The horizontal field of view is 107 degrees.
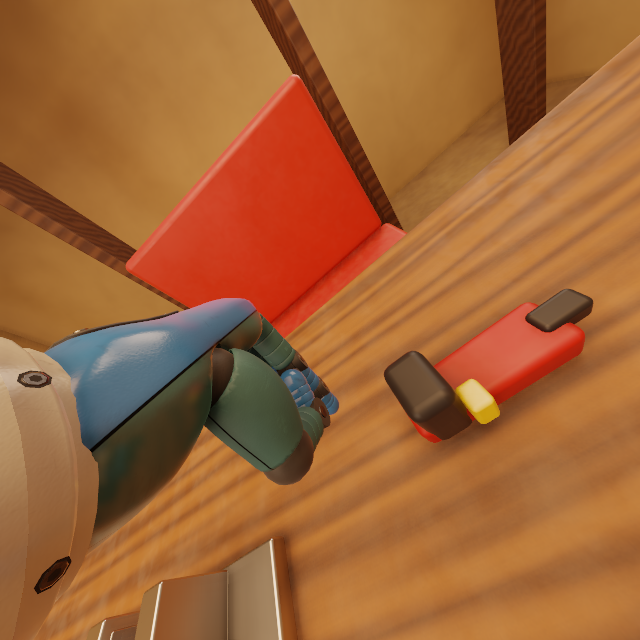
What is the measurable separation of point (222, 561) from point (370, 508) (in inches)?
8.58

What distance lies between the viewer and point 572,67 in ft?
4.62

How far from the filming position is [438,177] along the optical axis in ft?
5.67

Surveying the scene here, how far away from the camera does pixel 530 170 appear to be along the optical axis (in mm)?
324

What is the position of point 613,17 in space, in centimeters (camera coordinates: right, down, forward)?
(145.1, -149.5, 116.7)

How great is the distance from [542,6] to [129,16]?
5.946 feet

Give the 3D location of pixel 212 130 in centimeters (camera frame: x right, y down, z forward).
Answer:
(-64.1, -113.0, 140.8)

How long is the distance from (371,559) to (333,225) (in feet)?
2.94

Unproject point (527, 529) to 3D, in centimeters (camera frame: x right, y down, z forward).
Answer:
(14.6, 14.8, 16.6)

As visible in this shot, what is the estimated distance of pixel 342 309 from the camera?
16.05 inches

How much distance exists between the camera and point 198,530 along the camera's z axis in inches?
13.54

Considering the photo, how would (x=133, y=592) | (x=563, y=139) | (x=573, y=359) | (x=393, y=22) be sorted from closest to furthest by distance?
(x=573, y=359) → (x=563, y=139) → (x=133, y=592) → (x=393, y=22)

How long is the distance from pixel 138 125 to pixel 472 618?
204.8 cm

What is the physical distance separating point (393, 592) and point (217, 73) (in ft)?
6.56

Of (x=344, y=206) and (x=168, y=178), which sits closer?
(x=344, y=206)

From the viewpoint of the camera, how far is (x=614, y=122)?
28.7 centimetres

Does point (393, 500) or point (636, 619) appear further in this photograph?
point (393, 500)

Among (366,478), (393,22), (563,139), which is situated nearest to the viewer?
(366,478)

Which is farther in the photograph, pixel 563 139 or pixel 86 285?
pixel 86 285

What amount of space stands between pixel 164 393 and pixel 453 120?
2497 mm

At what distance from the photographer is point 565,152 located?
30.6 centimetres

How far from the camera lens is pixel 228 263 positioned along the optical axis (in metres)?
0.87

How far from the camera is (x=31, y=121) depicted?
119.4cm
